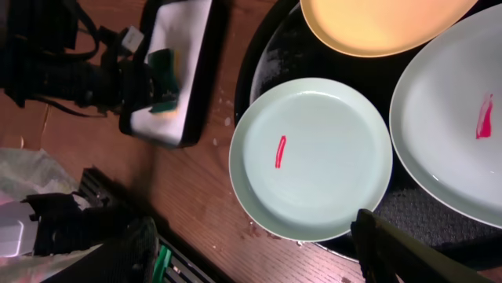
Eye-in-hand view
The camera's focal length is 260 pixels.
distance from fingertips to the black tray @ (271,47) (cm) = 31
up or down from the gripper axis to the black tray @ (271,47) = up
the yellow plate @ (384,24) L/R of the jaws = right
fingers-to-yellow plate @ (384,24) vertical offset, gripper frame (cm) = 7 up
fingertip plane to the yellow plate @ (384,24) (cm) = 23
